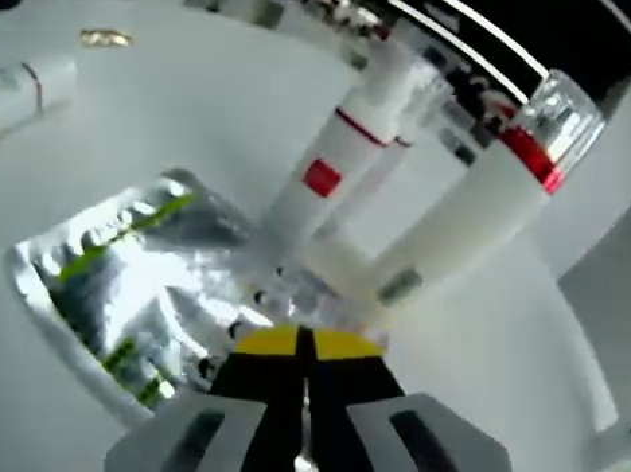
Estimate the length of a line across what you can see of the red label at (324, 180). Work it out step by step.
Real span ≈ 1.5 cm
Edges: (310, 166), (332, 188)
Apparent span = √((332 - 310)² + (188 - 166)²) = 31 px
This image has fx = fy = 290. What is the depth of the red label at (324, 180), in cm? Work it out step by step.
Depth = focal length · real span / apparent span = 290 · 1.5 / 31 = 14.0 cm
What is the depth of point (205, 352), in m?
0.10
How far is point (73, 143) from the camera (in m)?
0.13
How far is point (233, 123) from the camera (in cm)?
23.9
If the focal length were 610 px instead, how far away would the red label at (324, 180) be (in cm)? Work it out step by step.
Depth = focal length · real span / apparent span = 610 · 1.5 / 31 = 29.5 cm
